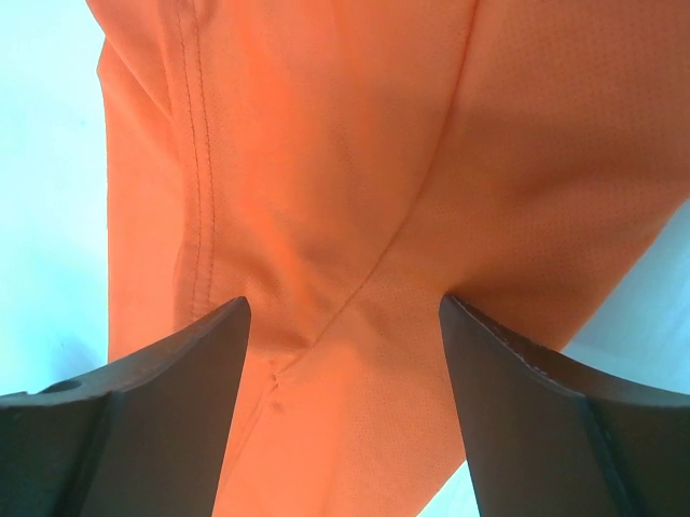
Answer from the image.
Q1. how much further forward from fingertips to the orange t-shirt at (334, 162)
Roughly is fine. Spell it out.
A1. four centimetres

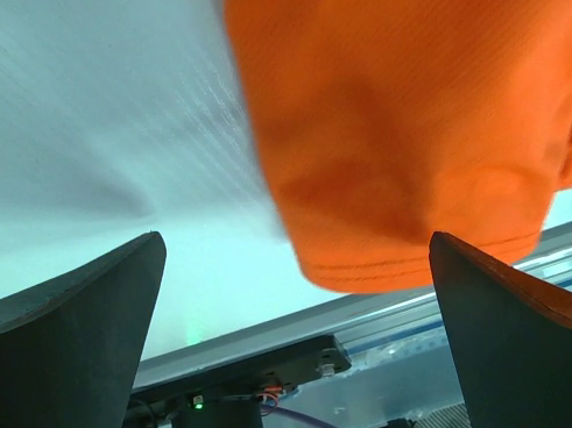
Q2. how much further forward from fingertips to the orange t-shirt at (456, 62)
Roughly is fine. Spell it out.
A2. two centimetres

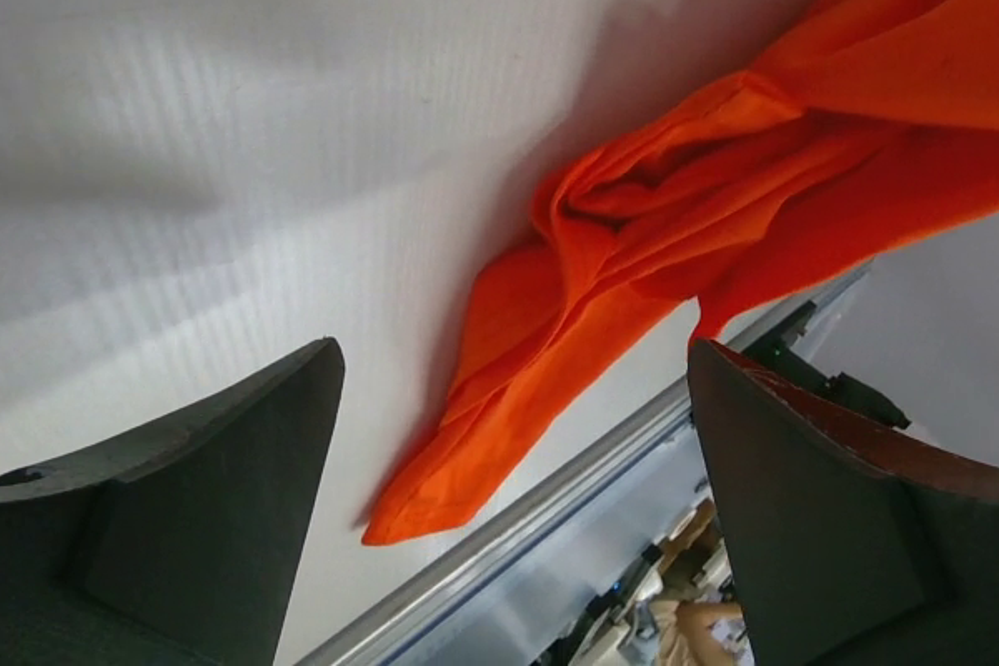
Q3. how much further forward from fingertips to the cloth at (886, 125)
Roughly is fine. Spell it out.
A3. nine centimetres

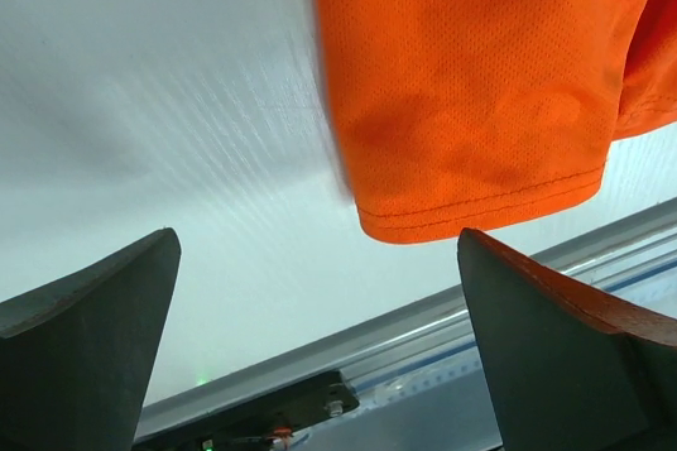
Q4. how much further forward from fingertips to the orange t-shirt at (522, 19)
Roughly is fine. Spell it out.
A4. four centimetres

